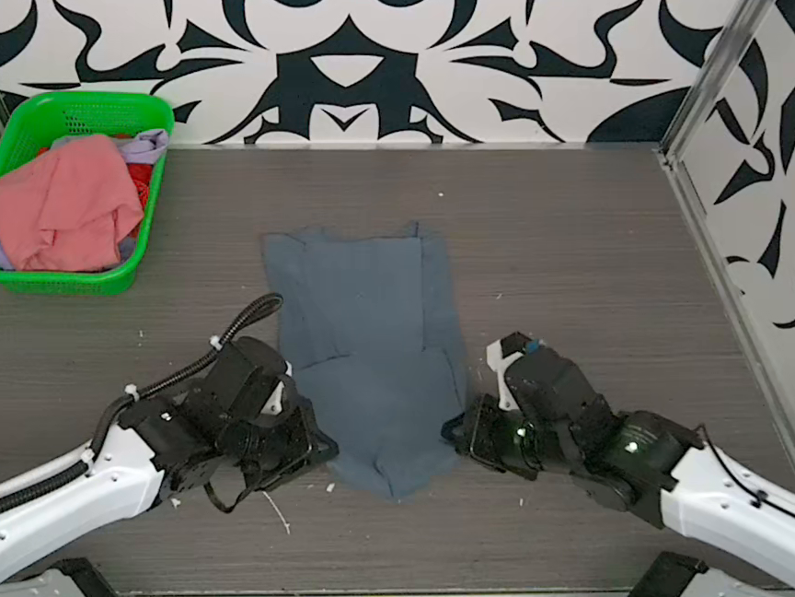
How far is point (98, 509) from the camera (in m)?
0.54
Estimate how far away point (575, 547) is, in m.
0.82
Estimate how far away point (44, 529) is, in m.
0.49
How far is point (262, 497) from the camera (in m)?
0.85
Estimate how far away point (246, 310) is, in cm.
66.4
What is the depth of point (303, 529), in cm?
83.6
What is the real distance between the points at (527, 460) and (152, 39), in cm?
82.4
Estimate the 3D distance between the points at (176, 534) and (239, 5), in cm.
74.6
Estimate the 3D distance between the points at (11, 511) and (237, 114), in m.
0.85
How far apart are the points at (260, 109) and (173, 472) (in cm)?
75.9
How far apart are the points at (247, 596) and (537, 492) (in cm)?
36.8
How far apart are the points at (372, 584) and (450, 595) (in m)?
0.09
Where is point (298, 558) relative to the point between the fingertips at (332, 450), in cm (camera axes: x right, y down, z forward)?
-3.9, 12.8, 0.4
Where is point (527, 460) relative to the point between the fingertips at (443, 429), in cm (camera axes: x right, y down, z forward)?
5.8, -1.0, -13.2
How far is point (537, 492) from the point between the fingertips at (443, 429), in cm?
15.5
